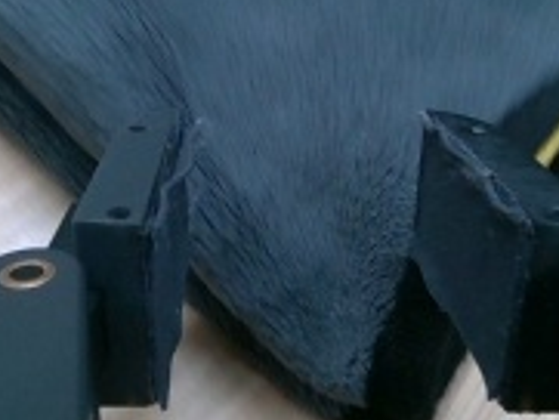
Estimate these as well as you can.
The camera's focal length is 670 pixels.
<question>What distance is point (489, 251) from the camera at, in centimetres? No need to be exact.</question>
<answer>8 centimetres</answer>
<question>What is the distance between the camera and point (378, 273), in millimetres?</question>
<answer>130 millimetres</answer>
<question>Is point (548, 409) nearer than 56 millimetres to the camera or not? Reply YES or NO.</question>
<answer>NO</answer>
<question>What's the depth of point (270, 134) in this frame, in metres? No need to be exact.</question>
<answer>0.15 metres</answer>
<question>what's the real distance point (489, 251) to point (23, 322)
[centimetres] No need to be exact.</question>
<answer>5 centimetres</answer>
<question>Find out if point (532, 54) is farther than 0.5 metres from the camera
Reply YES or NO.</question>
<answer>NO</answer>
